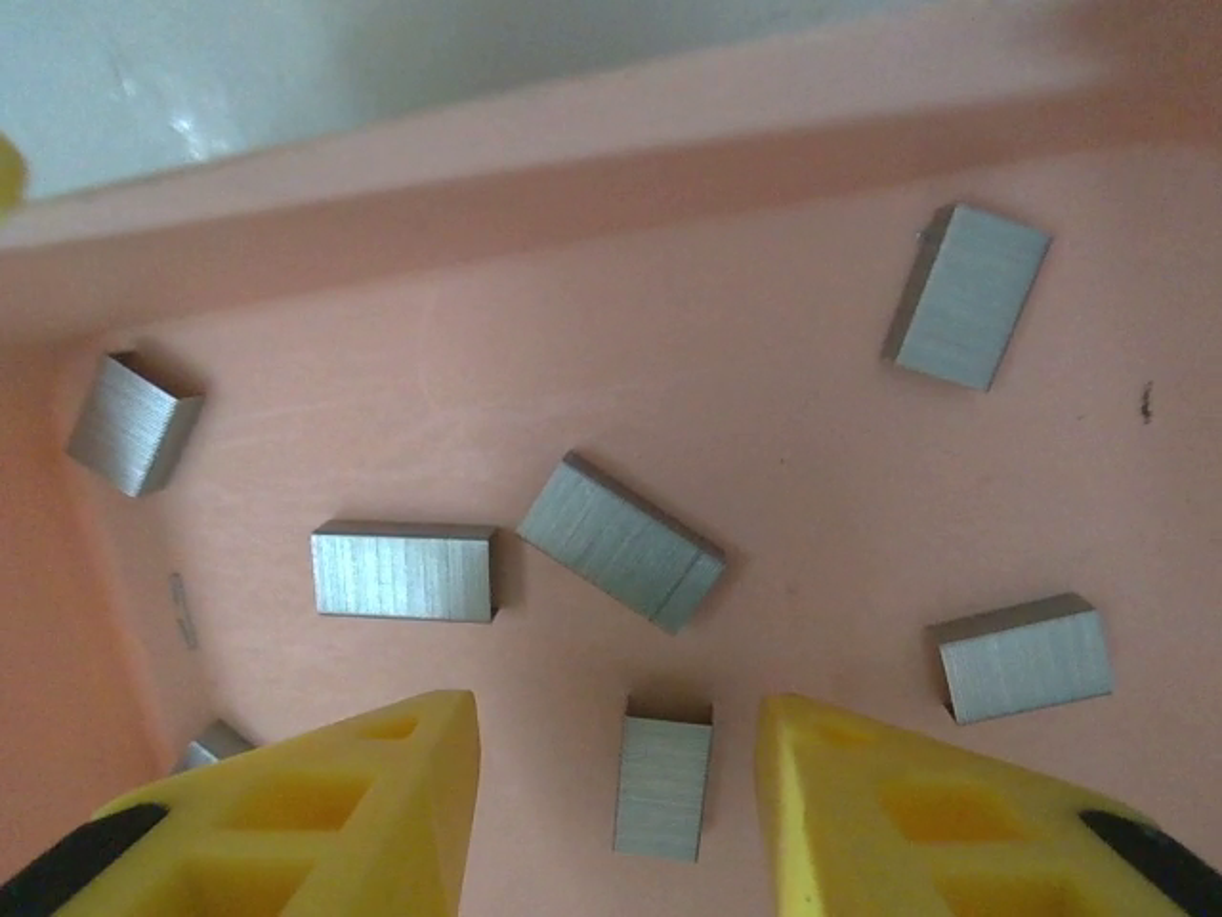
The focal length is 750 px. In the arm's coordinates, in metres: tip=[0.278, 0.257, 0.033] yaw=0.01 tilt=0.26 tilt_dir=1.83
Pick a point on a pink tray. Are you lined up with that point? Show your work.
Pink tray: at (575, 153)
Spot straight below the gripper: (625, 664)
Error right in the picture ≈ -0.001 m
Error up in the picture ≈ 0.063 m
Picture right, in the arm's axes = (cos(yaw), sin(yaw)) = (cos(0.01), sin(0.01)) = (1.000, 0.010)
Picture up, in the arm's axes = (-sin(yaw), cos(yaw)) = (-0.010, 1.000)
Move = error right * picture right + error up * picture up = -0.001 * (1.000, 0.010) + 0.063 * (-0.010, 1.000) = (-0.002, 0.063) m
Goal = tip + move = (0.278, 0.257) + (-0.002, 0.063) = (0.276, 0.320) m
Length of the move = sqrt((-0.002)^2 + 0.063^2) = 0.063 m
Lined up (within 0.02 m)? 0.063 >= 0.02, so no
